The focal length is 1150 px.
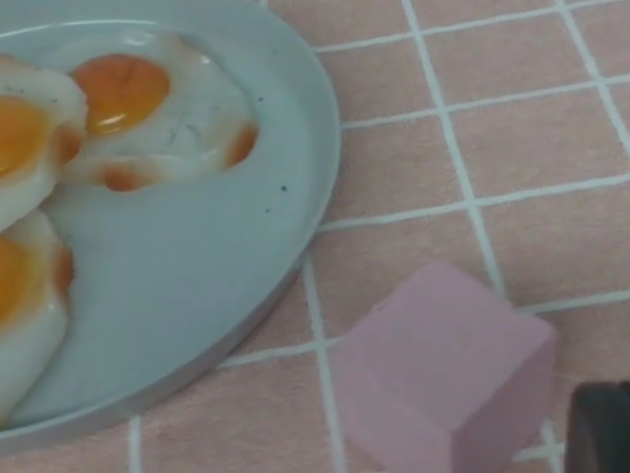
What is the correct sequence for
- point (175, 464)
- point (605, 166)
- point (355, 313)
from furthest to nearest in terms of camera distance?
point (605, 166)
point (355, 313)
point (175, 464)

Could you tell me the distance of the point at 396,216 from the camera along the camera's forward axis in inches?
12.22

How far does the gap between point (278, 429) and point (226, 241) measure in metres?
0.061

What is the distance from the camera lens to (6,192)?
310 millimetres

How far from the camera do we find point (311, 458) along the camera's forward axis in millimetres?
260

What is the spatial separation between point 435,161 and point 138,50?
0.347 ft

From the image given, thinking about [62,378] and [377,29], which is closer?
[62,378]

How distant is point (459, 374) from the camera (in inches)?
8.83

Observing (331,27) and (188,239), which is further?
(331,27)

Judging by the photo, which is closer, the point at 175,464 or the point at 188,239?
the point at 175,464

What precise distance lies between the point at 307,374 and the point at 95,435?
52 millimetres

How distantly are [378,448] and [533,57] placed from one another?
0.150m

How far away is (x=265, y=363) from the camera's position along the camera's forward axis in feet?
0.920

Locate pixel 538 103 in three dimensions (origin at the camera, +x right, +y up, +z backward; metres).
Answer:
(0.064, 0.039, -0.334)

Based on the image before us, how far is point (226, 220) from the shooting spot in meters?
0.313

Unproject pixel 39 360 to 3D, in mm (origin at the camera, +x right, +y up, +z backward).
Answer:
(-67, -30, -279)

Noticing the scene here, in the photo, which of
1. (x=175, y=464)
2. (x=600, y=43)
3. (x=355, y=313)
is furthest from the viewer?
(x=600, y=43)

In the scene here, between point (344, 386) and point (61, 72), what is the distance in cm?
17.0

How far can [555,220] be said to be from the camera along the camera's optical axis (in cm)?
30.2

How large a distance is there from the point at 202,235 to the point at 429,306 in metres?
0.092

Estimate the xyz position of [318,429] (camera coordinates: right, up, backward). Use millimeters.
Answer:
(1, -44, -266)

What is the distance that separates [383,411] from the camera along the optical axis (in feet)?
0.765

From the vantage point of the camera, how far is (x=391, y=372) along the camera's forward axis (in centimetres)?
22.8
